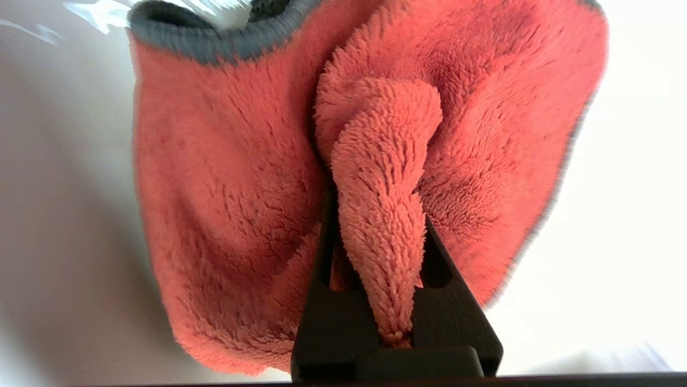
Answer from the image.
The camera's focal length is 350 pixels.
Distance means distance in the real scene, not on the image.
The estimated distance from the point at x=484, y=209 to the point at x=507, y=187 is 1.2 cm.
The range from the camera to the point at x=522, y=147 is 12.9 cm.
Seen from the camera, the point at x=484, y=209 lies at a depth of 12.7 cm.
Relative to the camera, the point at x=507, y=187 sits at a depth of 12.9 cm.
